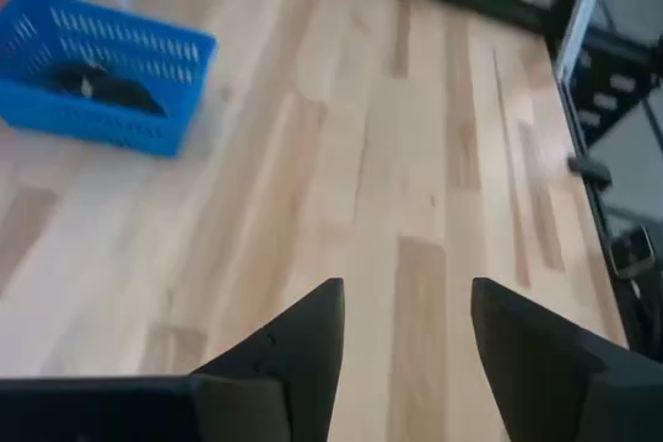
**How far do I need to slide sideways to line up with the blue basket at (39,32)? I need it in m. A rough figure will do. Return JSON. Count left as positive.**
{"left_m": 0.30}

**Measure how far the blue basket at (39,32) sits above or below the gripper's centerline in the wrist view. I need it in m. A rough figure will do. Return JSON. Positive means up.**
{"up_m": 0.09}

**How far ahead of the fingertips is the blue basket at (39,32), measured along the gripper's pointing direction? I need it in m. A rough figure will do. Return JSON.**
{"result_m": 0.27}

